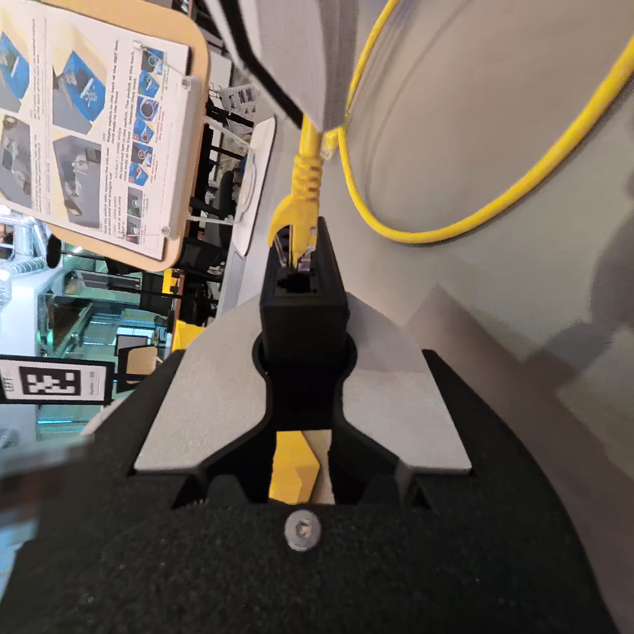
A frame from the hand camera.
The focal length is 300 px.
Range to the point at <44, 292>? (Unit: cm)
It's roughly 464.1 centimeters from the lens.
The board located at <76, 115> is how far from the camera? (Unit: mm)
About 422 millimeters from the camera.
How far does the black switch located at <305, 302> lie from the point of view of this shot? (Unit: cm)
8.0 centimeters from the camera.
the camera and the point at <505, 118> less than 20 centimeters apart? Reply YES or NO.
YES
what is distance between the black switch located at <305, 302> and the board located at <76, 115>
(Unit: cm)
roughly 55.9 centimeters
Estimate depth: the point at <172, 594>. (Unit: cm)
It's 4.1 centimeters away.
